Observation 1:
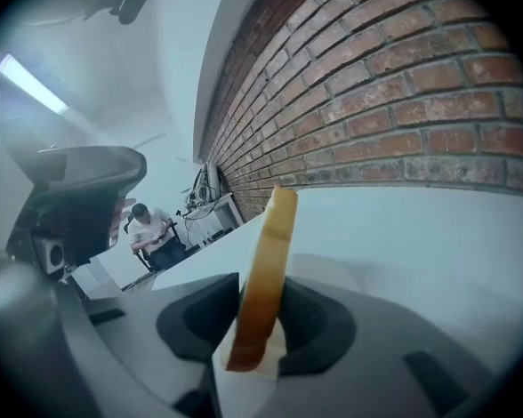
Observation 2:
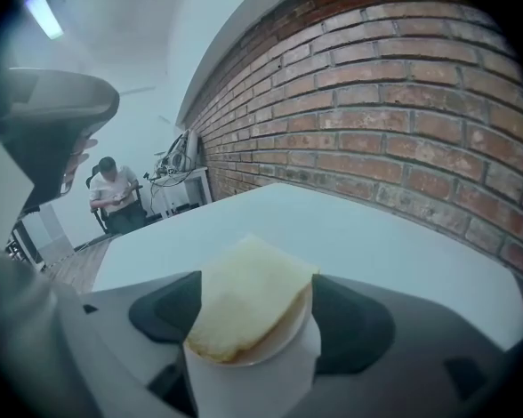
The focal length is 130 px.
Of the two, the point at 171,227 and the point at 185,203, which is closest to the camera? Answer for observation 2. the point at 171,227
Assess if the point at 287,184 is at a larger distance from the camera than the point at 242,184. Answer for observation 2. no
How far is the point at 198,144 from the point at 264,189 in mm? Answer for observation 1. 1107 mm
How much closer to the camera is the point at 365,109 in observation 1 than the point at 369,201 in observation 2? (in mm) 75 mm
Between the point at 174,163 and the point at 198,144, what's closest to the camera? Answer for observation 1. the point at 198,144
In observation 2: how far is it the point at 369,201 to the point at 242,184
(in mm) 664 mm
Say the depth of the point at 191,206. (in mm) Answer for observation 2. 2069 mm
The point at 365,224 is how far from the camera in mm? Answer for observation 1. 198 mm
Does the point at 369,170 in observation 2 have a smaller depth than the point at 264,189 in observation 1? yes
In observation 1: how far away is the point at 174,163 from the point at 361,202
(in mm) 2376 mm
